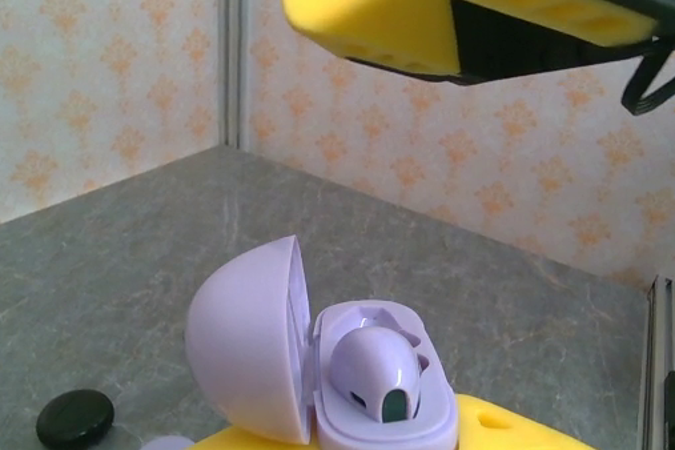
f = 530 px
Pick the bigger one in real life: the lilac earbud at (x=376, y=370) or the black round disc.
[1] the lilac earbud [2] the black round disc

[2] the black round disc

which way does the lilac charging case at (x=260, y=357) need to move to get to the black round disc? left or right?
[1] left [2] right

[1] left

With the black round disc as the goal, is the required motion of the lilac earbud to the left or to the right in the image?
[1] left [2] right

[1] left

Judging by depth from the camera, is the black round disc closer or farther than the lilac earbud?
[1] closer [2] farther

[2] farther

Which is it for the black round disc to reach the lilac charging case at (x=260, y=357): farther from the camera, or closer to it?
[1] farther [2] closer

[2] closer

